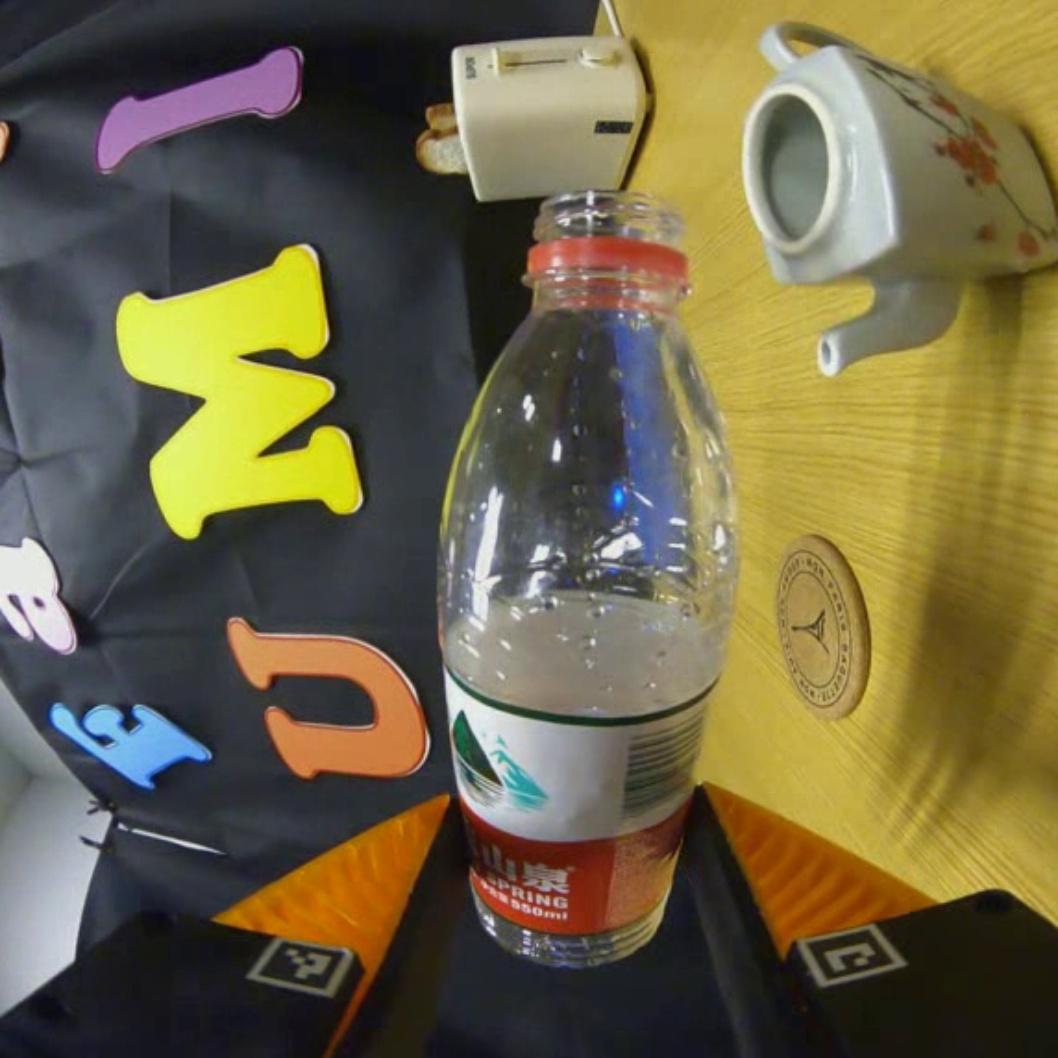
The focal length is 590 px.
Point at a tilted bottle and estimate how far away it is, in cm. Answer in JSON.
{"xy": [585, 579], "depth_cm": 9.6}
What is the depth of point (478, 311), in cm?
57.8
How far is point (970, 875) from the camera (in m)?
0.17
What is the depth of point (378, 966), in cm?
6.8
